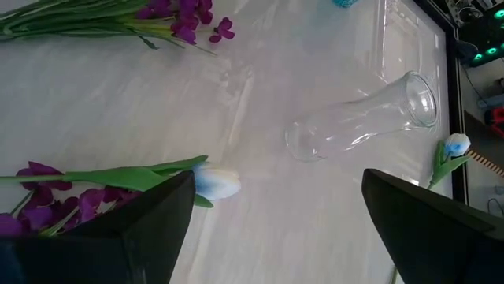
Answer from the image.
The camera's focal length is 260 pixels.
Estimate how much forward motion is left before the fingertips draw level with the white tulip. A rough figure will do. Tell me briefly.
Estimated 99 millimeters.
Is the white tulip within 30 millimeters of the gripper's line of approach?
no
